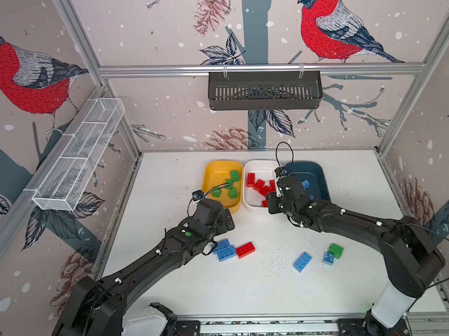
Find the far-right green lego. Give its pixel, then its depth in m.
(337, 251), 0.889 m
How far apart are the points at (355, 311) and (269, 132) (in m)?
0.782
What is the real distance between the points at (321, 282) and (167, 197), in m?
0.669
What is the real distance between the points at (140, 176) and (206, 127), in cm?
37.1
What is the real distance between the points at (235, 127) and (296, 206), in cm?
60.4
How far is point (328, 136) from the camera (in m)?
1.231
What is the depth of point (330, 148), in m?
1.276
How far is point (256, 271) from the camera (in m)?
0.870
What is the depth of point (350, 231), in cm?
56.9
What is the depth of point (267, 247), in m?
0.923
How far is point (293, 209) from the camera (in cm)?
72.3
